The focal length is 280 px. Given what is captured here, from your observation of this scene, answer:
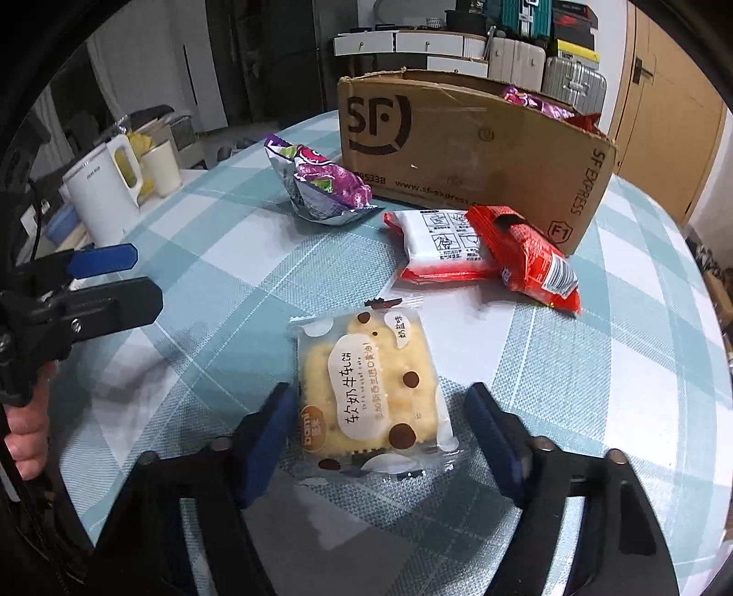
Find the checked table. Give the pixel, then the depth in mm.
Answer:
(596, 367), 141 mm

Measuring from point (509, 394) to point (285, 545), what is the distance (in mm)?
138

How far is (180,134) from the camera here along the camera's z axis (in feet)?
3.88

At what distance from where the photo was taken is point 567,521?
90 mm

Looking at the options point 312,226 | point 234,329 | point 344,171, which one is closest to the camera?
point 234,329

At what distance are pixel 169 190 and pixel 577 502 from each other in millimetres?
902

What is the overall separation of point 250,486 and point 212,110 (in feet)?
12.78

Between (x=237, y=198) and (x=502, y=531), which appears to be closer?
(x=502, y=531)

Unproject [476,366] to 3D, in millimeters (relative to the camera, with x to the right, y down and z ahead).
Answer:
(53, 27, 148)

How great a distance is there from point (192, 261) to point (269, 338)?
13.0cm

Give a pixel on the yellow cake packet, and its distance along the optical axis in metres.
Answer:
(371,394), 0.118 metres

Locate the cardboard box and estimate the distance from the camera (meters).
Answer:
(467,147), 0.170 meters

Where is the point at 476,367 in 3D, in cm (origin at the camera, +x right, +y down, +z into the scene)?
(5.3, 2.8, 14.7)

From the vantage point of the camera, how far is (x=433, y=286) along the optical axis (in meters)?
0.18

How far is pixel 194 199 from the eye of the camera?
29.2cm

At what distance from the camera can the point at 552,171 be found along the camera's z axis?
0.15 metres

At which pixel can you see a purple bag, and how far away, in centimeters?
[321, 184], 18.1 centimeters

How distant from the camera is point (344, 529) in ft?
0.33

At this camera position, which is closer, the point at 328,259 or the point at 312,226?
the point at 328,259

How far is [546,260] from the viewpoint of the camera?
0.14 metres

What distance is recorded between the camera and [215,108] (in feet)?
7.27
